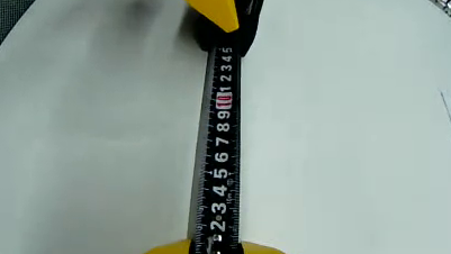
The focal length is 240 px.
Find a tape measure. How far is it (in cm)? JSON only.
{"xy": [219, 155], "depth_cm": 13.4}
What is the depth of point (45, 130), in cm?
14.6
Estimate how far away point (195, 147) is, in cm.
15.4
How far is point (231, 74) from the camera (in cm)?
16.1
